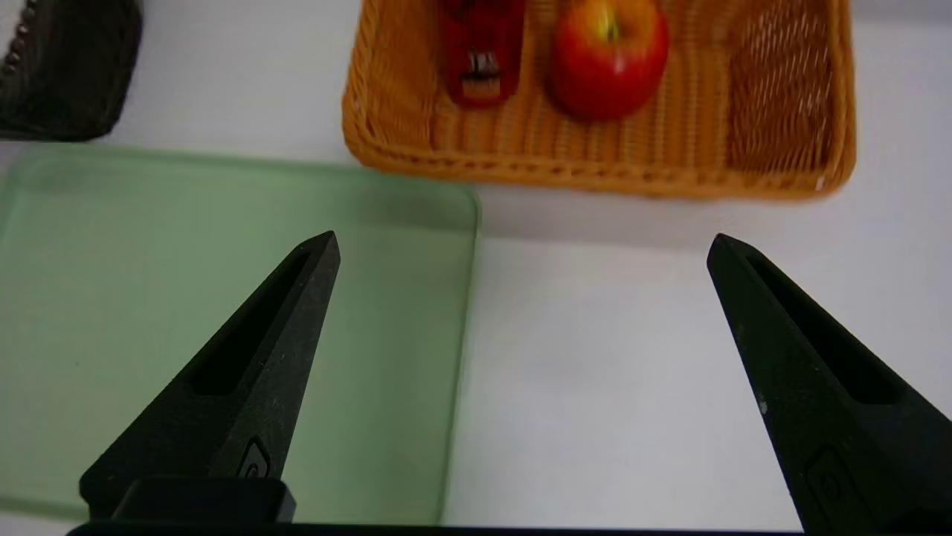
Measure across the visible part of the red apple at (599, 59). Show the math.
Actual span ≈ 7.3 cm
Endpoints: (551, 59), (666, 59)
Span in pixels = 666 - 551 = 115 px
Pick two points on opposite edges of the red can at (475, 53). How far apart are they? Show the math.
Actual span ≈ 5.0 cm
Endpoints: (442, 53), (520, 53)
Span in pixels = 520 - 442 = 78 px
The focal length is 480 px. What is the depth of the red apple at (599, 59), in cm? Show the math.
Depth = focal length * actual span / span in pixels = 480 * 7.3 / 115 = 30.5 cm
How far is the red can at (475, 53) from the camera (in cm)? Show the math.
Depth = focal length * actual span / span in pixels = 480 * 5.0 / 78 = 30.8 cm
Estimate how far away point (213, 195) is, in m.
0.379
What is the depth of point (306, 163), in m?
0.382
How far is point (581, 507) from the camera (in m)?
0.310
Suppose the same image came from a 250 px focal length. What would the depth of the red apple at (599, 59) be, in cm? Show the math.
Depth = focal length * actual span / span in pixels = 250 * 7.3 / 115 = 15.9 cm
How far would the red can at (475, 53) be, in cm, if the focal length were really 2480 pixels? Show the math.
Depth = focal length * actual span / span in pixels = 2480 * 5.0 / 78 = 159.0 cm
